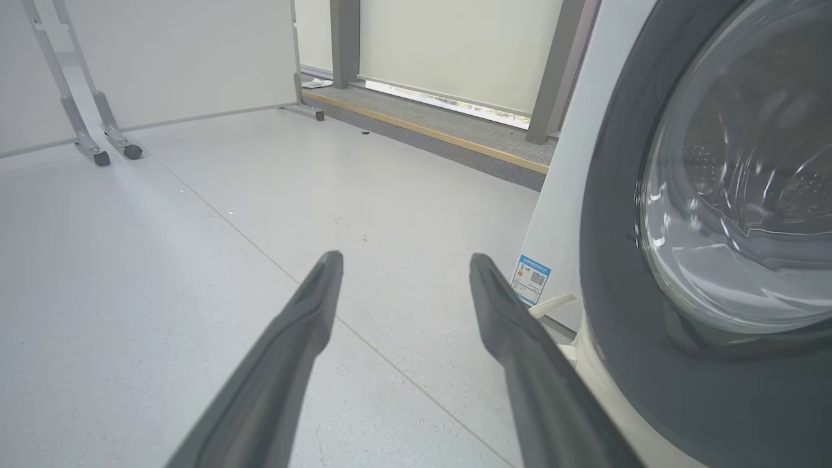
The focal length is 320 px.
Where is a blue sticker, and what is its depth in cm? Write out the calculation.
Pixel: (533, 279)
Endpoints: (514, 274), (543, 286)
Size in the image = sqrt((543 - 514)^2 + (286 - 274)^2) = 31 px
Physical size: about 6.7 cm
Distance from the camera = focal length * physical size / size in the image = 320 * 6.7 / 31 = 69.2 cm
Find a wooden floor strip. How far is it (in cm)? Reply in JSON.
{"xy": [442, 132], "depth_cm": 156.4}
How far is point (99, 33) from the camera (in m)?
1.160
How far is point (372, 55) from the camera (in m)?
1.997
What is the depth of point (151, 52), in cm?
131.0
